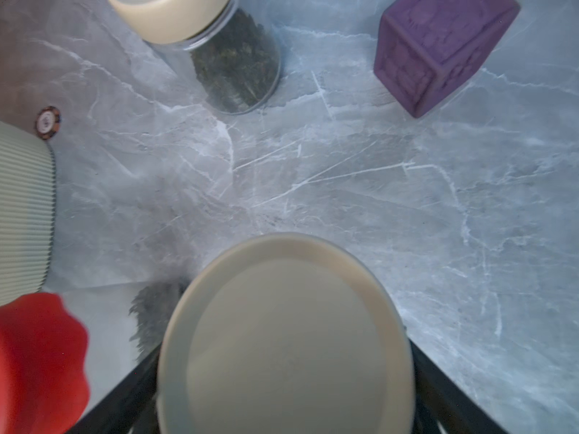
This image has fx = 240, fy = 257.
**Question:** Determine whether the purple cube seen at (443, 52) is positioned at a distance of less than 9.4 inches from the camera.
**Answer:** Yes.

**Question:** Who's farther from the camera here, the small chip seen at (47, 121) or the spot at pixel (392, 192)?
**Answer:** The small chip seen at (47, 121).

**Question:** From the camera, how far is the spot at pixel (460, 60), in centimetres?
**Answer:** 14.7 centimetres.

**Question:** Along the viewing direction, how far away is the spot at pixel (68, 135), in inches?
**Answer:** 11.4 inches.

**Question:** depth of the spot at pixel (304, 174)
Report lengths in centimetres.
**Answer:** 21.5 centimetres.

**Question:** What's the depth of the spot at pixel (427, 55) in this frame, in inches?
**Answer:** 5.8 inches.

